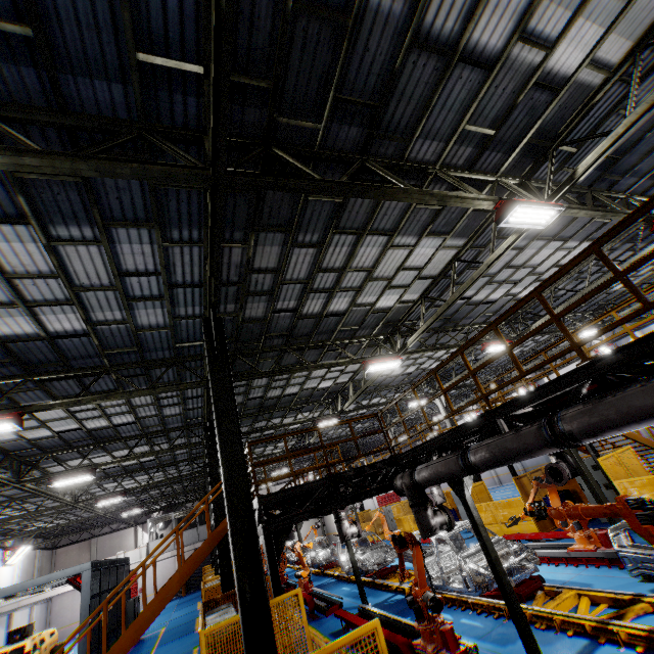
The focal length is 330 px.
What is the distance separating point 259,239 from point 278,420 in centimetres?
1603

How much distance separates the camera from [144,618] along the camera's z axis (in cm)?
729

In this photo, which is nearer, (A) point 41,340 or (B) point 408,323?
(A) point 41,340

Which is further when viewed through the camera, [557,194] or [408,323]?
[408,323]

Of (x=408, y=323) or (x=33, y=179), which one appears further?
(x=408, y=323)

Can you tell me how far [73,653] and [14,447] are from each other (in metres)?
21.2

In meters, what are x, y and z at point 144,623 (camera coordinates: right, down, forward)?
(-4.04, 6.58, 7.25)

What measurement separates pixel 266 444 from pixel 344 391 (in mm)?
10068

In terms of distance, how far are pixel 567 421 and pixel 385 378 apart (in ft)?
51.2

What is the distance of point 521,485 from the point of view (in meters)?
14.5

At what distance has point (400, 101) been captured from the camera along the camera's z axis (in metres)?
5.80

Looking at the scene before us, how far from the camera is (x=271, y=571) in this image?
7082mm

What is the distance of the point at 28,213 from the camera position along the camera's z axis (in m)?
5.52

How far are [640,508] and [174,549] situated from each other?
114 ft

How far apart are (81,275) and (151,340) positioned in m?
3.16

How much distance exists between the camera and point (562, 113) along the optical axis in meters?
7.05

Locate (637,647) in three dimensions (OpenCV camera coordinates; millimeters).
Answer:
(5213, 5384, 5496)

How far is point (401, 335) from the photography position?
575 inches

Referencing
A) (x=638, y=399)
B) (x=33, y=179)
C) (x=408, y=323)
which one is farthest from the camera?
(x=408, y=323)

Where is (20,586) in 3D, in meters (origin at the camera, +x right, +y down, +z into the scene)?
(-12.98, 10.99, 13.87)

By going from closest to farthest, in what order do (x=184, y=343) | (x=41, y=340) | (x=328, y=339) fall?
(x=41, y=340) → (x=184, y=343) → (x=328, y=339)

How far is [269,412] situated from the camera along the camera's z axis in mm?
18641

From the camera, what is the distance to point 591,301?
61.7 feet
